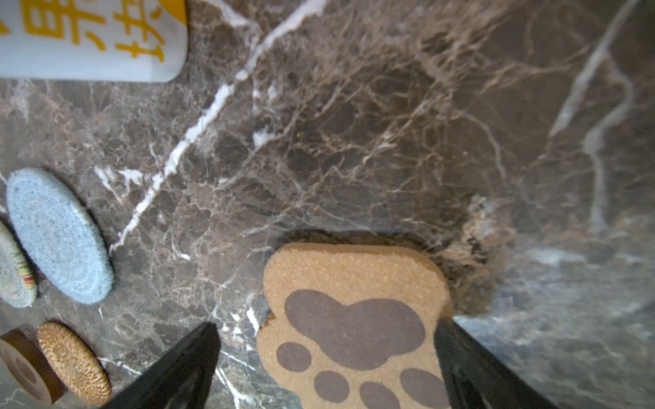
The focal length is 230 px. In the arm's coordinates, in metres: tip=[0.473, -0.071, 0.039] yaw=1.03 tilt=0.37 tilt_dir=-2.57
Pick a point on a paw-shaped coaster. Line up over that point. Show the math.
Paw-shaped coaster: at (360, 301)
Going straight down, the gripper lands at: (336, 306)
Error right in the picture ~ 0.011 m
Error up in the picture ~ 0.005 m
Picture right, in the arm's axes = (cos(yaw), sin(yaw)) = (cos(1.03), sin(1.03)) = (0.515, 0.857)
Picture up, in the arm's axes = (-sin(yaw), cos(yaw)) = (-0.857, 0.515)
Move = error right * picture right + error up * picture up = 0.011 * (0.515, 0.857) + 0.005 * (-0.857, 0.515) = (0.001, 0.012) m
Goal = tip + move = (0.473, -0.071) + (0.001, 0.012) = (0.474, -0.059) m
Length of the move = sqrt(0.001**2 + 0.012**2) = 0.012 m
Lined up before the move (within 0.02 m)? 0.012 < 0.02, so yes
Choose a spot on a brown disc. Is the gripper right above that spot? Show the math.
Brown disc: at (69, 355)
Going straight down, the gripper lands at: (336, 306)
Error right in the picture ~ -0.300 m
Error up in the picture ~ -0.146 m
Picture right, in the arm's axes = (cos(yaw), sin(yaw)) = (cos(1.03), sin(1.03)) = (0.515, 0.857)
Picture up, in the arm's axes = (-sin(yaw), cos(yaw)) = (-0.857, 0.515)
Move = error right * picture right + error up * picture up = -0.300 * (0.515, 0.857) + (-0.146) * (-0.857, 0.515) = (-0.029, -0.332) m
Goal = tip + move = (0.473, -0.071) + (-0.029, -0.332) = (0.444, -0.403) m
Length of the move = sqrt((-0.029)**2 + (-0.332)**2) = 0.333 m
Lined up (within 0.02 m)? 0.333 >= 0.02, so no
